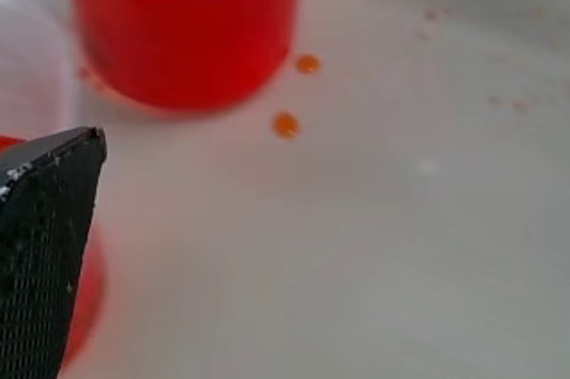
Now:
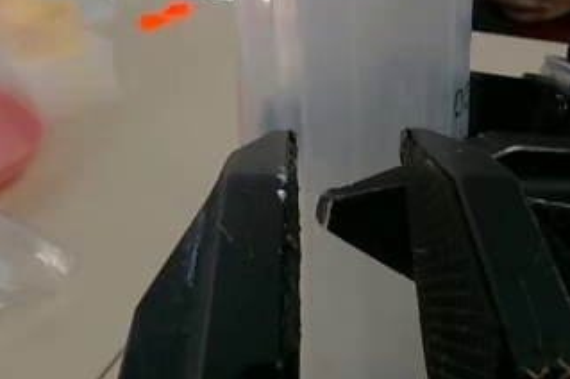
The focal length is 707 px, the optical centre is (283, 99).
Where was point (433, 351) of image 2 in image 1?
on the gripper
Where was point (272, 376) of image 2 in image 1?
on the gripper
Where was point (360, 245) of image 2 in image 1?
on the gripper
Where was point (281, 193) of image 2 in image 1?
on the gripper
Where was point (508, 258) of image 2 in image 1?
on the gripper
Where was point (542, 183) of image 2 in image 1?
on the gripper
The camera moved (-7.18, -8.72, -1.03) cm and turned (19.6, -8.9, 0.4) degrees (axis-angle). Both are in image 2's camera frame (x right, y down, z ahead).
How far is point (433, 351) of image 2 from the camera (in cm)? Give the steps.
Same point in image 1: it moves with the camera, so can't triangulate
Depth by eye ≈ 8.3 cm
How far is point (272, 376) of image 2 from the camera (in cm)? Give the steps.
Same point in image 1: it moves with the camera, so can't triangulate
Depth by eye ≈ 5.8 cm
